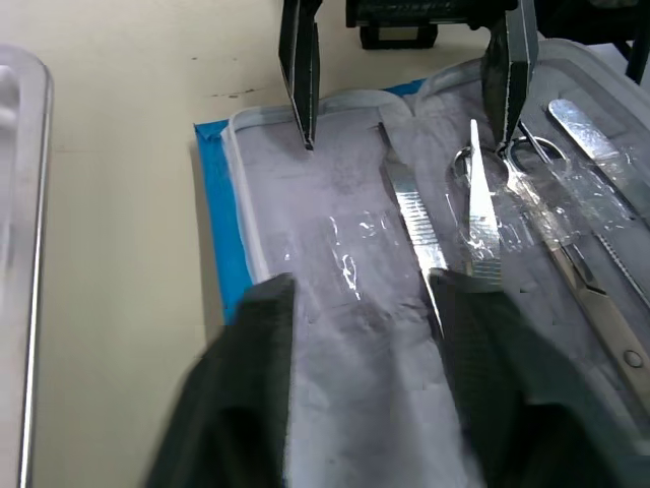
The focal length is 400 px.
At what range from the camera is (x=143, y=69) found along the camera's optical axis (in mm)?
214

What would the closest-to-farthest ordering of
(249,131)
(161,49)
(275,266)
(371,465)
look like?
1. (371,465)
2. (275,266)
3. (249,131)
4. (161,49)

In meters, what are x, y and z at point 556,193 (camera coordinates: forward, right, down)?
(0.143, 0.082, -0.018)

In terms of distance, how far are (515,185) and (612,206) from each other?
0.033 meters

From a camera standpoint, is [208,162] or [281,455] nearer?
[281,455]

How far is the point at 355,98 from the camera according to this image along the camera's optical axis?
0.588 feet

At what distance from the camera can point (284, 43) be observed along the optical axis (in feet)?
0.509

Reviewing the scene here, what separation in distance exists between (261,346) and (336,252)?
7.3 centimetres

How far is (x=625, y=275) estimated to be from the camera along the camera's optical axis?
125 millimetres

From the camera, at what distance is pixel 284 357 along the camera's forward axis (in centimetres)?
7.4

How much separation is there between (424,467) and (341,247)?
70mm

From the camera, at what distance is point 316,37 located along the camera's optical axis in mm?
159

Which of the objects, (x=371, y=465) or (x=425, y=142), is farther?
(x=425, y=142)

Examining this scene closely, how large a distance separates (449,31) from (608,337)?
0.170 m

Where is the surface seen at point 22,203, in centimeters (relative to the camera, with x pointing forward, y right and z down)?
(14.6, -11.3, -1.5)

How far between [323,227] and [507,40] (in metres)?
0.101

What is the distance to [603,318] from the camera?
11.8 cm

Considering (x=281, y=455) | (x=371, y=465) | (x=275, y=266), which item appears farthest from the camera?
(x=275, y=266)

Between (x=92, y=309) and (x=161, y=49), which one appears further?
(x=161, y=49)

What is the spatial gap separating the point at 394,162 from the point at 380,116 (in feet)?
0.089

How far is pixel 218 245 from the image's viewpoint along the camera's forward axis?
13.9 cm

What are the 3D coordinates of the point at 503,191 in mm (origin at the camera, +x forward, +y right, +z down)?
(145, 64, -19)

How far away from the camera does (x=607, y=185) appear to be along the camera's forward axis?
0.468 feet
